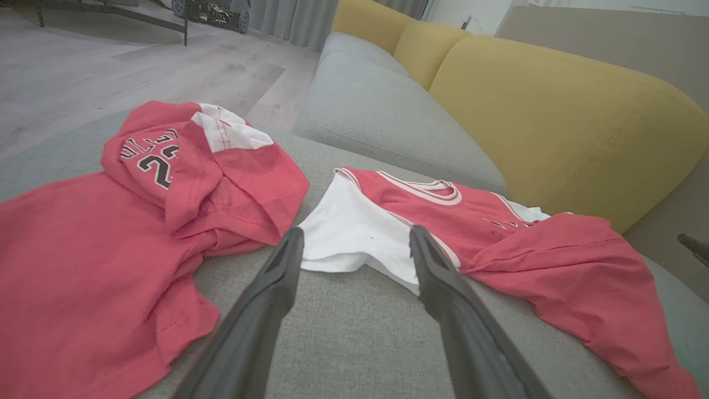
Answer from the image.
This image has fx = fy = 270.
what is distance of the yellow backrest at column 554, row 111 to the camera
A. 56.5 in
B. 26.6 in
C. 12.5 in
B
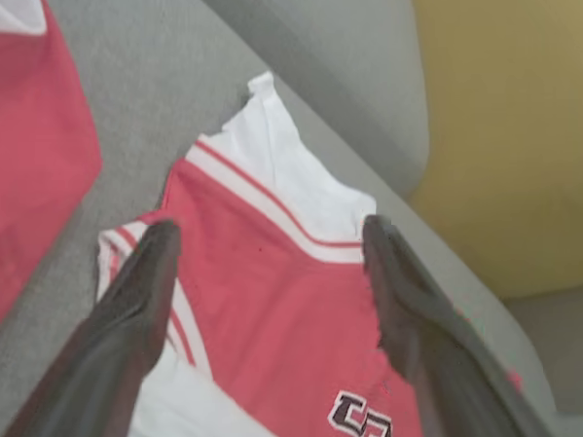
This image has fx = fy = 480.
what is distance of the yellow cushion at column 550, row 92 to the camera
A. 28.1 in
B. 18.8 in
A
